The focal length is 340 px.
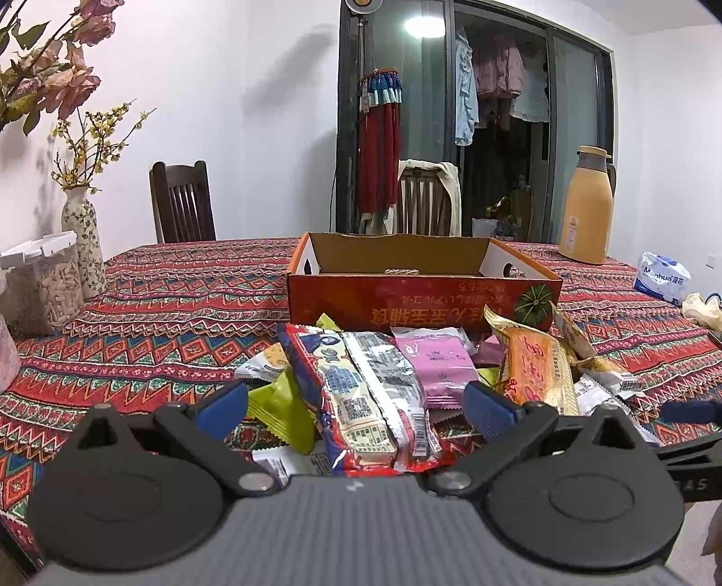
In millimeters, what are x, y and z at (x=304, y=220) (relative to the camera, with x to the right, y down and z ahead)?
(-319, -496, 2015)

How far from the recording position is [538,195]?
3.37 meters

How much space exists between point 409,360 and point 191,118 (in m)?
1.25

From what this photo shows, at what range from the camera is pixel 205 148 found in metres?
1.21

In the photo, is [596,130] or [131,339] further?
[596,130]

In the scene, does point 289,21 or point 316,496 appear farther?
point 289,21

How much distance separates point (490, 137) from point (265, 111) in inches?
106.49

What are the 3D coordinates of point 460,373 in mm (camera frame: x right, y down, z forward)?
(79, 55, 243)

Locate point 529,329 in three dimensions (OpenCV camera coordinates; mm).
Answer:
(160, 26, 282)

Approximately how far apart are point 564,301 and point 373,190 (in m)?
1.31

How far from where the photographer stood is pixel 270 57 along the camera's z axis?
1.60 m

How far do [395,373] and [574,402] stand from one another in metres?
0.14

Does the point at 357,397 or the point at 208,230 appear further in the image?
the point at 208,230

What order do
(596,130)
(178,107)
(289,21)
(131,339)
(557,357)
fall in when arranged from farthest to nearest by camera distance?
(596,130) > (289,21) > (178,107) > (131,339) > (557,357)

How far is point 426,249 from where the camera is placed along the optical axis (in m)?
0.55

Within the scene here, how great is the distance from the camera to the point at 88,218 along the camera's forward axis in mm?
404

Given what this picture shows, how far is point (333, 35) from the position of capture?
1595mm

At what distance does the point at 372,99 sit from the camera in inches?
56.85

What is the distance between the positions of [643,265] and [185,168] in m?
1.36

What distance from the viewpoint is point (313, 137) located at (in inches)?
72.58

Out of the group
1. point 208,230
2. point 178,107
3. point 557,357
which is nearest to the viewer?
point 557,357

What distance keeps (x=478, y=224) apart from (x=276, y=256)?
11.632 feet

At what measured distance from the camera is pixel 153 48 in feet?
2.08
